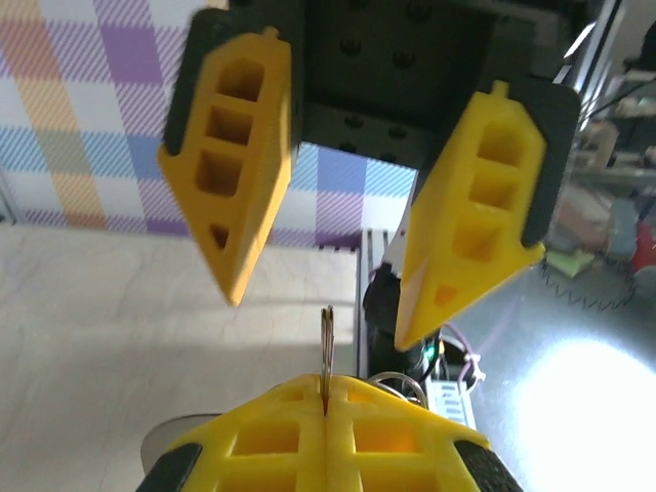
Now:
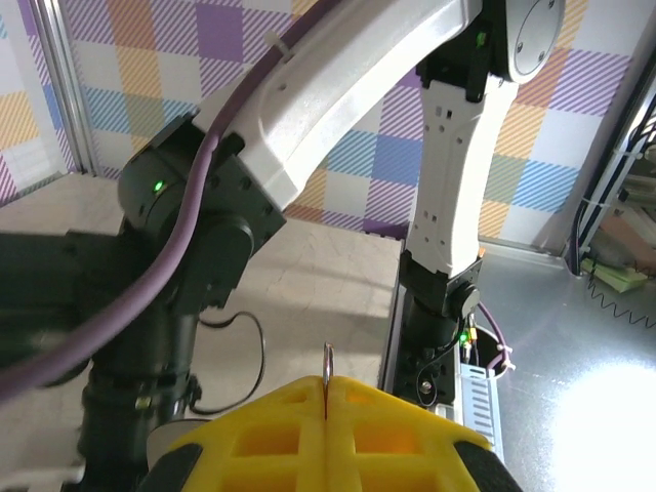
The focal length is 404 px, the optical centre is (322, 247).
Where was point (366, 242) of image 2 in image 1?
[321, 260]
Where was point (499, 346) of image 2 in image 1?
[467, 357]
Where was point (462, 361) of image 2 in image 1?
[433, 378]
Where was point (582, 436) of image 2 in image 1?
[557, 439]
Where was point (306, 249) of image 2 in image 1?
[260, 277]
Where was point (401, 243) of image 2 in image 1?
[356, 256]
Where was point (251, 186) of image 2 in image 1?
moved
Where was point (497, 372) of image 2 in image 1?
[468, 385]
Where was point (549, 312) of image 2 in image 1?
[510, 309]
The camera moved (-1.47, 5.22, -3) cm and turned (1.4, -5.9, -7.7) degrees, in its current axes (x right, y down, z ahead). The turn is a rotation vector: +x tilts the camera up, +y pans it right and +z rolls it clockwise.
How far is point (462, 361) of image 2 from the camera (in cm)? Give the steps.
Same point in image 1: (433, 378)
Lens distortion: small
Corrected for the turn = (433, 378) rotated by (-1.4, 5.9, 7.7) degrees = (460, 411)
Shift in y = 411 - 361 = 50 px
Pixels from centre = 411 - 247 = 164 px
Depth = (focal length · move down - pixels from centre · move ahead) / shift = (404 · 5.22 - 164 · (-3)) / 50 = (2108.88 - (-492)) / 50 = 2600.88 / 50 = 52.0 cm
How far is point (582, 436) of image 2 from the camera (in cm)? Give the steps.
Same point in image 1: (557, 439)
Lens distortion: small
Corrected for the turn = (557, 439) rotated by (-1.4, 5.9, 7.7) degrees = (588, 500)
Shift in y = 500 - 436 = 64 px
Pixels from centre = 500 - 247 = 253 px
Depth = (focal length · move down - pixels from centre · move ahead) / shift = (404 · 5.22 - 253 · (-3)) / 64 = (2108.88 - (-759)) / 64 = 2867.88 / 64 = 44.8 cm
